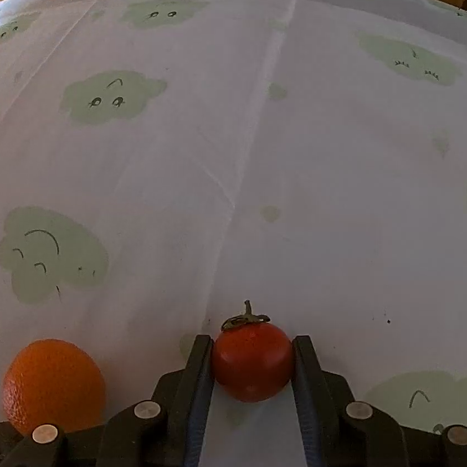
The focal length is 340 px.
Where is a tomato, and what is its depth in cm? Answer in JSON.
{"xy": [251, 357], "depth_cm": 10.6}
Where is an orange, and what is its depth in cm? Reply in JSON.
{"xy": [54, 384], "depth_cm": 9.0}
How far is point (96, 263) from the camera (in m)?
0.137
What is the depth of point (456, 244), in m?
0.141
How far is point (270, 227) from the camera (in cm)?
14.2
